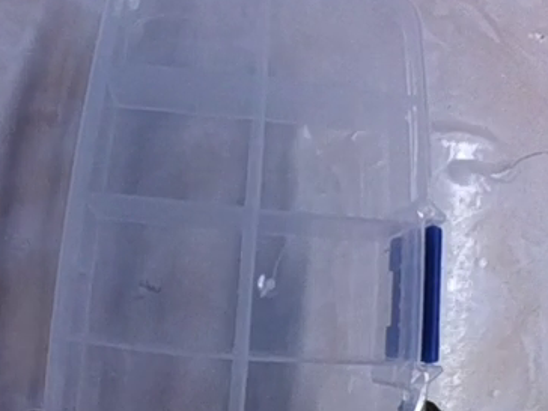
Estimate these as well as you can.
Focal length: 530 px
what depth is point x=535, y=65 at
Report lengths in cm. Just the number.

17.1

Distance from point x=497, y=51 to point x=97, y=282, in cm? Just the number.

14.8

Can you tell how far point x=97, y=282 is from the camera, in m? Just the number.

0.120

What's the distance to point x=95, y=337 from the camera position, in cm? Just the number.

11.7

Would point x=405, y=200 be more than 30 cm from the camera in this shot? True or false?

false

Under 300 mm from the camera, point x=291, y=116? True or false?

true

